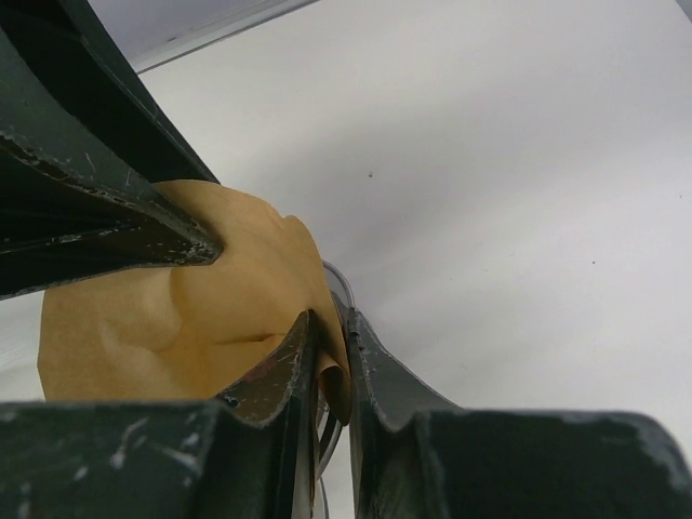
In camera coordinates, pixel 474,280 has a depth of 34.2 cm.
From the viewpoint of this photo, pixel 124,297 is 14.3 cm away.
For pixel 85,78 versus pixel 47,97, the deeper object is pixel 85,78.
